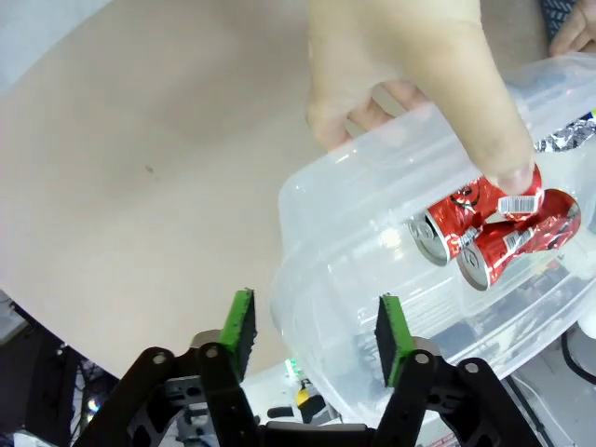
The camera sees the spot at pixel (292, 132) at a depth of 0.35 m.
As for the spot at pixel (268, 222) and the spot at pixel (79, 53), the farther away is the spot at pixel (268, 222).
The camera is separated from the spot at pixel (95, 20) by 0.23 m.
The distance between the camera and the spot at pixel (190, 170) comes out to 0.34 m.
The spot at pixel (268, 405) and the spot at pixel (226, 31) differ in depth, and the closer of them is the spot at pixel (226, 31).
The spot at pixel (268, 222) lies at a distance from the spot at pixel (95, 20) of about 0.30 m.
